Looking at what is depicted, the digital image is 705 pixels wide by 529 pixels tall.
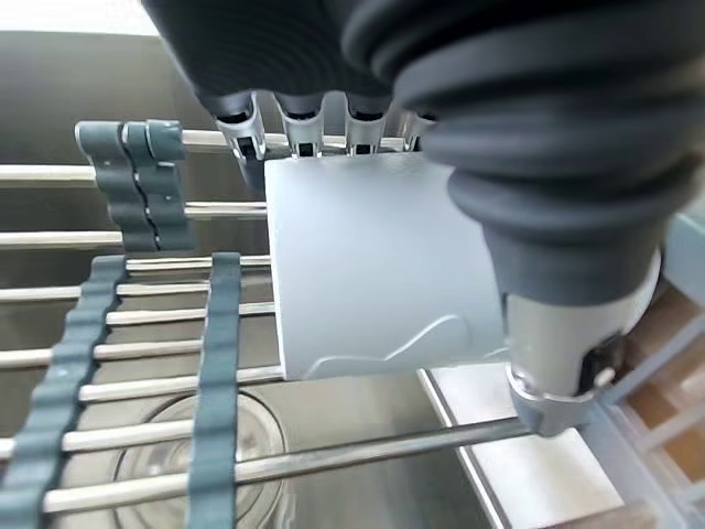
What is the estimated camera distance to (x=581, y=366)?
7.4 centimetres

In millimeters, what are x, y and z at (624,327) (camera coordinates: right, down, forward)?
(53, 9, 69)

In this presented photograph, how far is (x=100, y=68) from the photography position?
0.231m

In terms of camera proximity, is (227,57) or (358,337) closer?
(227,57)

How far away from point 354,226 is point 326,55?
0.124 ft

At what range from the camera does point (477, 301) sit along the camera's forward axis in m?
0.098

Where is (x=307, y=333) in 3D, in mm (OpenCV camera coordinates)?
(-14, 13, 90)

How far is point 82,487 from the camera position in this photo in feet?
0.313

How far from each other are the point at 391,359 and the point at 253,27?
8.4cm

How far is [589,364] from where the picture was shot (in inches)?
2.88

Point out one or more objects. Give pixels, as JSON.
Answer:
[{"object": "pale blue cup", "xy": [379, 265]}]

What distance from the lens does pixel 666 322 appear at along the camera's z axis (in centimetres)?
11.7

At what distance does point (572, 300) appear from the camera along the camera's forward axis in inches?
2.45

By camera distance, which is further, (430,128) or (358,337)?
(358,337)

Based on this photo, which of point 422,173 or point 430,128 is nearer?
point 430,128

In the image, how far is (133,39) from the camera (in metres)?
0.227

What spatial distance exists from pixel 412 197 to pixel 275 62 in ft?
0.148

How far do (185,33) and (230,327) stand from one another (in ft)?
0.266
